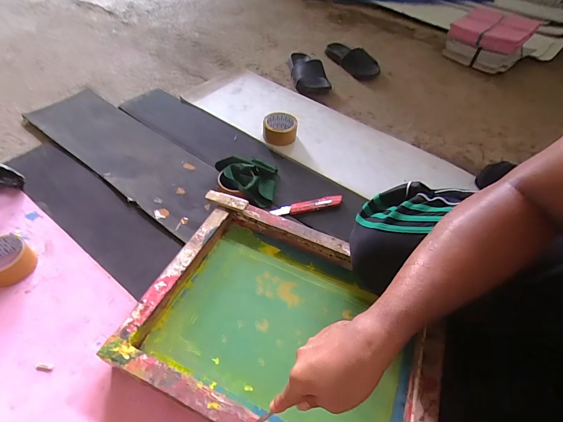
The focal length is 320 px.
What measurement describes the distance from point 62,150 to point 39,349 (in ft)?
1.660

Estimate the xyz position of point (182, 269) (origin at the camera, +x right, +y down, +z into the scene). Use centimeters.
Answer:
(-17.3, 10.1, 55.0)

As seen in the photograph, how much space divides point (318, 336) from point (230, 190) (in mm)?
377

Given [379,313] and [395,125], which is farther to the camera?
[395,125]

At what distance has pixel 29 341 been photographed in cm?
49.0

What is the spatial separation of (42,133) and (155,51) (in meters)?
0.538

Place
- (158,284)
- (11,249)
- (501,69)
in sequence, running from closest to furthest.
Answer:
(158,284)
(11,249)
(501,69)

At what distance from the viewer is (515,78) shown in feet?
3.955

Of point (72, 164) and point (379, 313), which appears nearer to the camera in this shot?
point (379, 313)

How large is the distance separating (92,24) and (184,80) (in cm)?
58.7

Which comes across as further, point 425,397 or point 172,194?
point 172,194

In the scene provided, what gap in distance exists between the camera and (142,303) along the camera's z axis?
1.645 ft

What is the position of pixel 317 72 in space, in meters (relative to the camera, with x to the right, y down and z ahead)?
(0.118, -0.464, 1.083)

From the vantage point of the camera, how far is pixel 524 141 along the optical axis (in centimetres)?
99.7

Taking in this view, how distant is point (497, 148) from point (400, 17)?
90.3 cm

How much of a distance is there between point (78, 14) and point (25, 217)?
1103 millimetres

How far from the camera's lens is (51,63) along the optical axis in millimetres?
1040

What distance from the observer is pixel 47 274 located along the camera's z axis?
1.857 ft

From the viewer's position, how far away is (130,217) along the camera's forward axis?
677mm

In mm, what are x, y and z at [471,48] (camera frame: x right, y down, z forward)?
(722, -617, 1243)

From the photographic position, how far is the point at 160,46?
3.931 ft

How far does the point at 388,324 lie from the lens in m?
0.328

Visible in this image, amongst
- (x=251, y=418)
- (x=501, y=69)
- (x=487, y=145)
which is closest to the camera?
(x=251, y=418)
